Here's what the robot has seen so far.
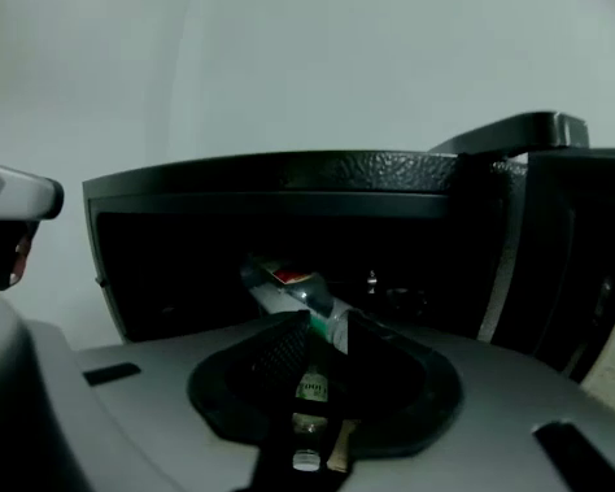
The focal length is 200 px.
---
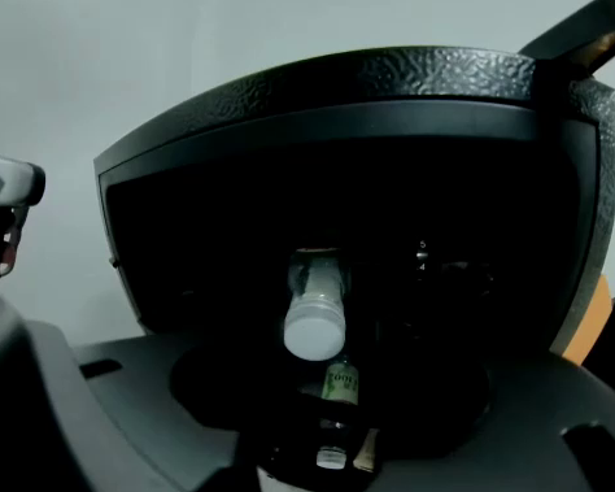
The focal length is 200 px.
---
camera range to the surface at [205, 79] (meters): 0.395
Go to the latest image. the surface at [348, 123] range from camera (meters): 0.056
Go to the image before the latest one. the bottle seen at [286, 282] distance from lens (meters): 0.204
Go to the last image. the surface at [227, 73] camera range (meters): 0.389
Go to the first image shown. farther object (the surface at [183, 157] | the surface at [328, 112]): surface at [183, 157]
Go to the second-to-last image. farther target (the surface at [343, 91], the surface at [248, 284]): surface at [343, 91]
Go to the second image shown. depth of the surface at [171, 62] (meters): 0.375
